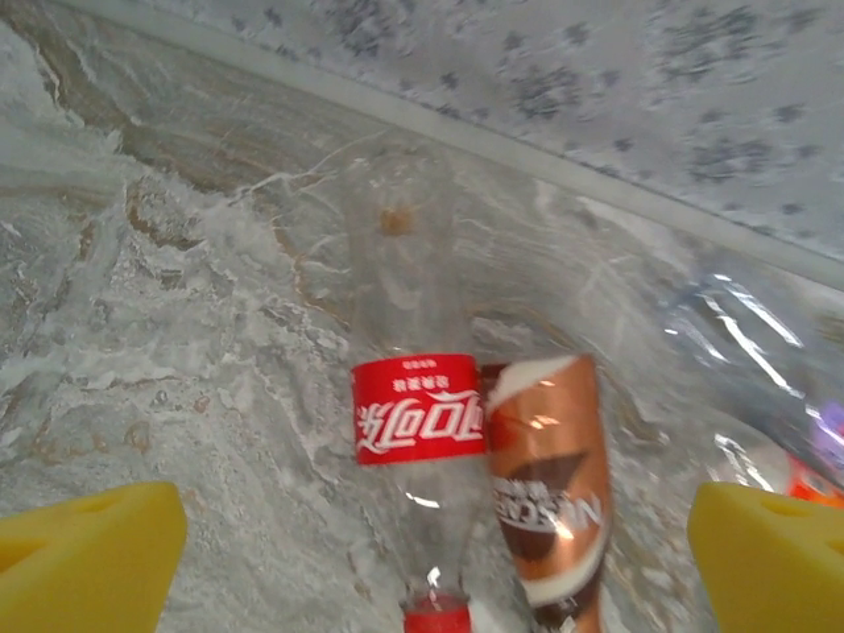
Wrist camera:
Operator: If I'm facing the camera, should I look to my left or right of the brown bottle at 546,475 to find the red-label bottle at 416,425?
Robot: Right
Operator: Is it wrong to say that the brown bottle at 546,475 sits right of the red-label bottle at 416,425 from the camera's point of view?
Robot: No
